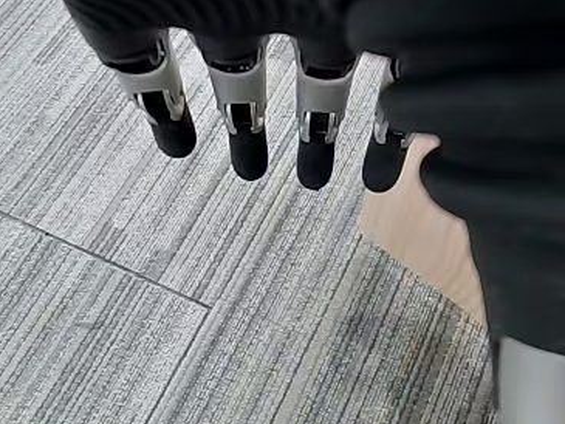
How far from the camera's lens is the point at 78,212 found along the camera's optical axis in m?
0.612

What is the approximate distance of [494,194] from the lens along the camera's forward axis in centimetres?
5.3

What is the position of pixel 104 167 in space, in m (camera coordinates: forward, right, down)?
(0.644, -0.229, -0.054)

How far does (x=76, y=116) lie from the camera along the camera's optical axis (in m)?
0.689

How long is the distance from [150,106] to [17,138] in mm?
612

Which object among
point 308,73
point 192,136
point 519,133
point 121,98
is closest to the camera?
point 519,133

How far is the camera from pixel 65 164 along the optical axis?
25.58 inches

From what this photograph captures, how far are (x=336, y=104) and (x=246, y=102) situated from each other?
0.028 m

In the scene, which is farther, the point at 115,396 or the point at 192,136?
the point at 115,396

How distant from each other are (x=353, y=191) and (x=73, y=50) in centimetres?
46.2

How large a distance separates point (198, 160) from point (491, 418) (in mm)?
454

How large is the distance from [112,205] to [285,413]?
0.336 m

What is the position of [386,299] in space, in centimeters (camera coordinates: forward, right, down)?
(53.0, 11.5, 9.7)

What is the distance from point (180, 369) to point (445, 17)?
1.646 ft

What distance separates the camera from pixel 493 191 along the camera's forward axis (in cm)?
5.3

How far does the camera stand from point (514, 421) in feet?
0.201

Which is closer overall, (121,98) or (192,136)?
(192,136)

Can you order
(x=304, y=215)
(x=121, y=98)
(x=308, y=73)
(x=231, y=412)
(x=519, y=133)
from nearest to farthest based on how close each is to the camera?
1. (x=519, y=133)
2. (x=308, y=73)
3. (x=231, y=412)
4. (x=304, y=215)
5. (x=121, y=98)

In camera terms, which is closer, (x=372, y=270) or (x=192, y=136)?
(x=192, y=136)

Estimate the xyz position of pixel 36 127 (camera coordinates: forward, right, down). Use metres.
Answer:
(0.683, -0.331, -0.110)

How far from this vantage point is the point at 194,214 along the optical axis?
1.972 feet

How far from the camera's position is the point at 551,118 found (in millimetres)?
49

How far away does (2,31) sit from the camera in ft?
2.567
